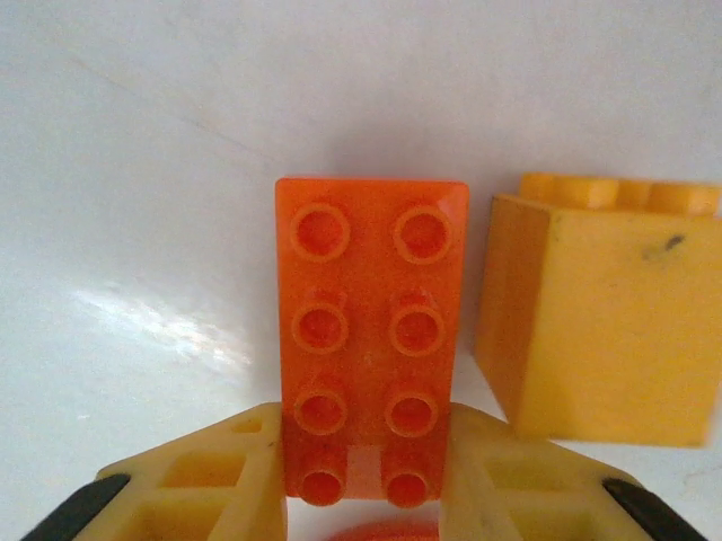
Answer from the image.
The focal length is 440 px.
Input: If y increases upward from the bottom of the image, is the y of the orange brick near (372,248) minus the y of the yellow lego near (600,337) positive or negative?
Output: positive
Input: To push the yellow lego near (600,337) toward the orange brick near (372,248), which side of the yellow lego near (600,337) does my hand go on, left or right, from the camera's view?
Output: right
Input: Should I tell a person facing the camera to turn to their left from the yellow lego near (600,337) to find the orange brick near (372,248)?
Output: no
